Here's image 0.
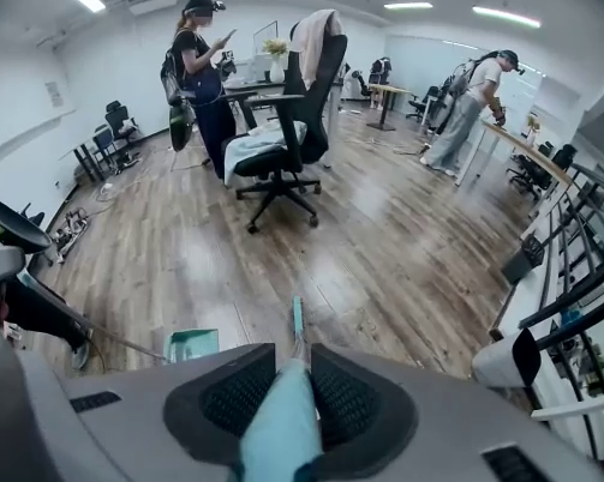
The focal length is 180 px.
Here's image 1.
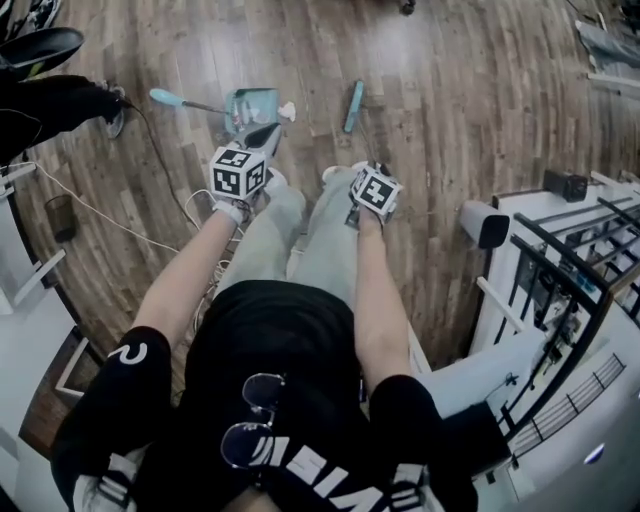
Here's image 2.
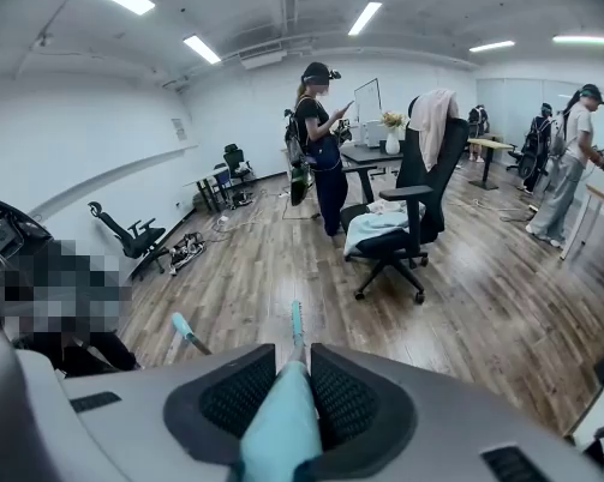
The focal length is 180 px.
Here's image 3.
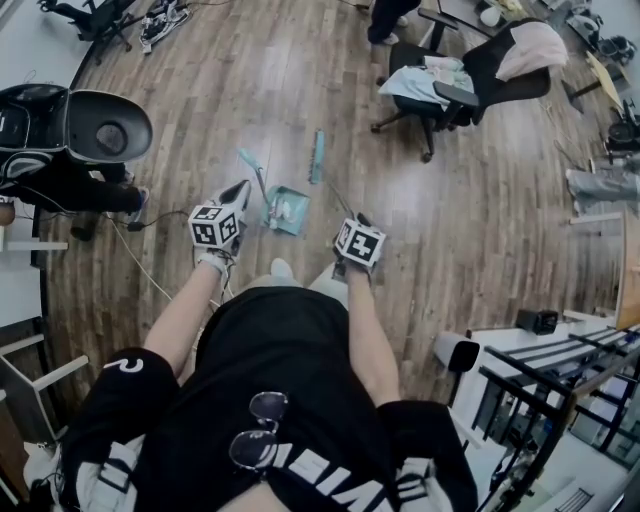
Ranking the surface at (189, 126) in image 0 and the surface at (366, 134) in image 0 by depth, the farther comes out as the surface at (366, 134) in image 0.
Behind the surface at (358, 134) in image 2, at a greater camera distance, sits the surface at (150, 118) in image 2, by 29 in.
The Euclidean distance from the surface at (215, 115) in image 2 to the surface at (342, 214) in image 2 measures 195 in.
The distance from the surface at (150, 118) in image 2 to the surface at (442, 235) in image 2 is 205 in.
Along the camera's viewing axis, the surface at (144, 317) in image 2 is 54 in out.
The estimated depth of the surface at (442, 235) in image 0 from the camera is 46 in.
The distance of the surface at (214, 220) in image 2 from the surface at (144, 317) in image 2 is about 84 in.
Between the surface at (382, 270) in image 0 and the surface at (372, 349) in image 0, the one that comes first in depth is the surface at (372, 349) in image 0.
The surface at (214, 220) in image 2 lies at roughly 124 in from the camera.
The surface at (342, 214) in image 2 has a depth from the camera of 50 in.
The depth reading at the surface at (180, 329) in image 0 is 28 in.
